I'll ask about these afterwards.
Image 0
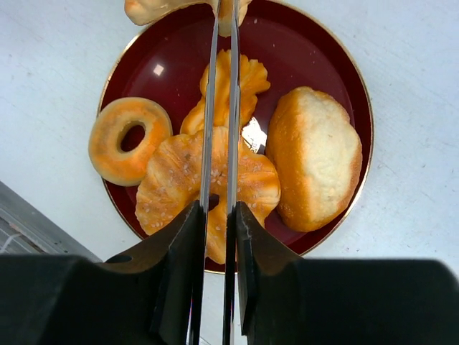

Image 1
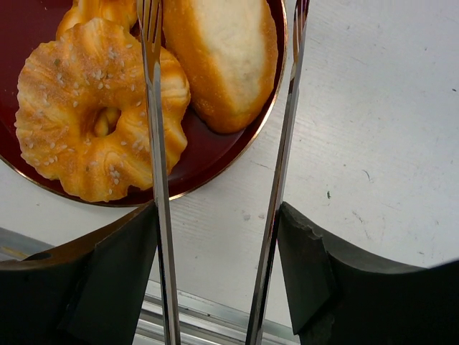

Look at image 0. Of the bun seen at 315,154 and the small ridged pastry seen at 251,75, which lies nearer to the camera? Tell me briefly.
The bun.
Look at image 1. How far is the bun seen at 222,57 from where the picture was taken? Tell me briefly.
Around 0.215 metres.
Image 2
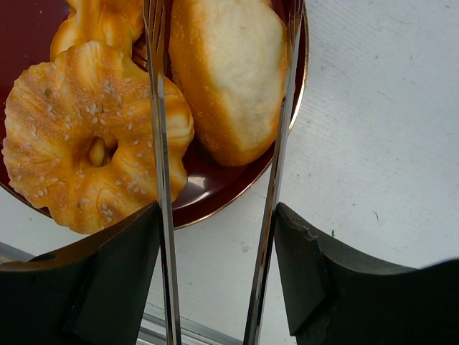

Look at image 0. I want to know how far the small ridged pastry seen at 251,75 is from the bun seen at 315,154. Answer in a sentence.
That's roughly 0.110 metres.
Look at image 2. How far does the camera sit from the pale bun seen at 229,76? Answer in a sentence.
It's about 0.186 metres away.
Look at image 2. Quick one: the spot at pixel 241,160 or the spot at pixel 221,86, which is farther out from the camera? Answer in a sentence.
The spot at pixel 241,160 is farther.
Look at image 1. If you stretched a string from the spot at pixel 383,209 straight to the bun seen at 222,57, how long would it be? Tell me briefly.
0.226 metres or so.
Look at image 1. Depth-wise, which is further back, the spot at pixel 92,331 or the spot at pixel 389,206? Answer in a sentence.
The spot at pixel 389,206 is deeper.
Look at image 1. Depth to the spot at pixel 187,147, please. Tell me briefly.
Depth: 0.279 metres.
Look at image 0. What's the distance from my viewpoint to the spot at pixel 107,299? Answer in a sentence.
I'd estimate 0.047 metres.
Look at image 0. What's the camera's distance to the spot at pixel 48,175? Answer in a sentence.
The depth is 0.352 metres.
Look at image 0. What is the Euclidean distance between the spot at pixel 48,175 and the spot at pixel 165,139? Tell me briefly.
Around 0.175 metres.
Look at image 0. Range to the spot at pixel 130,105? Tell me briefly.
0.293 metres, roughly.
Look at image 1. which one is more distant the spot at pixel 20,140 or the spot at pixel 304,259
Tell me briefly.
the spot at pixel 20,140
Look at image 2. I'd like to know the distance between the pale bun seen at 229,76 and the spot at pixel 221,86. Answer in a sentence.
They're about 0.008 metres apart.
